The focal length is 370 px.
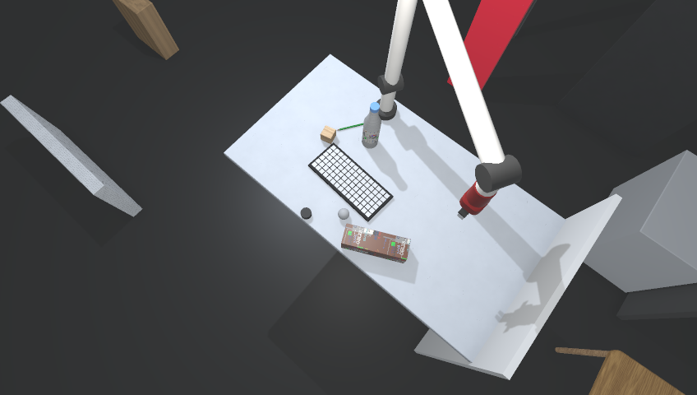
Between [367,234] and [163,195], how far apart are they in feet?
5.40

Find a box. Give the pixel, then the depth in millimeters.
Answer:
[376, 243], 1180 millimeters

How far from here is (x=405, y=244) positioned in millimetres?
1180

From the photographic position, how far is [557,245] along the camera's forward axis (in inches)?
46.70

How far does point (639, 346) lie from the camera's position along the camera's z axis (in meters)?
2.03

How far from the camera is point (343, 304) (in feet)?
6.84

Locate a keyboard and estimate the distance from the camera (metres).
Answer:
(350, 182), 1.304 metres

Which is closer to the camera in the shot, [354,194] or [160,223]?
[354,194]

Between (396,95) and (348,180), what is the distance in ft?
4.80

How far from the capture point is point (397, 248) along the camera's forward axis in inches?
46.26

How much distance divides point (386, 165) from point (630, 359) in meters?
1.36

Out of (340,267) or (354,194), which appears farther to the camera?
(340,267)

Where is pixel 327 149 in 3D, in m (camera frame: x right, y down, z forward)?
(-0.077, -0.177, 1.350)

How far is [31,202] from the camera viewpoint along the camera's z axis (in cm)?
226.1

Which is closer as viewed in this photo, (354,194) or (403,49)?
(403,49)

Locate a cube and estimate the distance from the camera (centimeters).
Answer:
(328, 134), 133.9 centimeters

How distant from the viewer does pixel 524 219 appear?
128.5cm

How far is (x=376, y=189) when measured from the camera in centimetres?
129.6

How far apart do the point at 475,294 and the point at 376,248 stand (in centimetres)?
35.8

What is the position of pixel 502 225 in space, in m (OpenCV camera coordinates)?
(0.535, 0.098, 1.276)

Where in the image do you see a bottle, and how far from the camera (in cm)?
[371, 127], 123.2 cm
